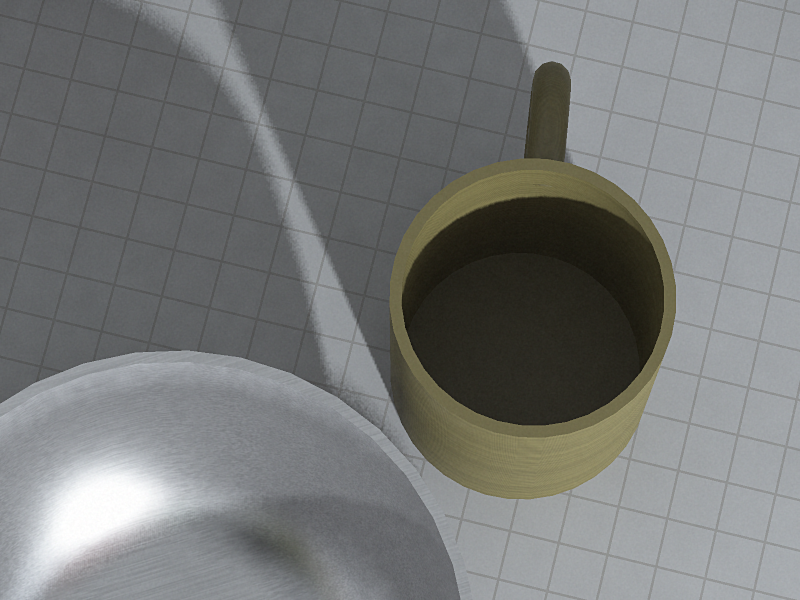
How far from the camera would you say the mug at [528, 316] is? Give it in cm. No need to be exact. 90cm
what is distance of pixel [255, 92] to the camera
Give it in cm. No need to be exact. 92cm
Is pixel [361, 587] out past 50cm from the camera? yes
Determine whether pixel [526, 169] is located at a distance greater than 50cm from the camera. yes
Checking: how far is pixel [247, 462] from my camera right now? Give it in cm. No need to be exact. 87cm
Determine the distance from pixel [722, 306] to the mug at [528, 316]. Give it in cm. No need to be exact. 5cm
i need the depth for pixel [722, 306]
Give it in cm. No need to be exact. 90cm
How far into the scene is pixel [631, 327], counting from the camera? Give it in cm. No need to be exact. 90cm
